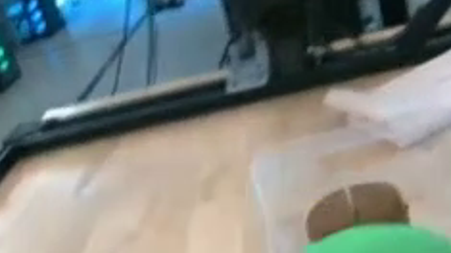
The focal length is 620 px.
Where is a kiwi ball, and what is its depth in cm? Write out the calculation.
Pixel: (356, 207)
Edge pixels: (307, 217), (401, 198)
Size in pixels = sqrt((401 - 307)**2 + (217 - 198)**2) = 96 px
Actual size ~ 6.3 cm
Distance from the camera = focal length * actual size / size in pixels = 620 * 6.3 / 96 = 40.7 cm
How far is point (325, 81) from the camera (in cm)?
74.1
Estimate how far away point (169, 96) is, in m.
0.809
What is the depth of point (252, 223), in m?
0.503
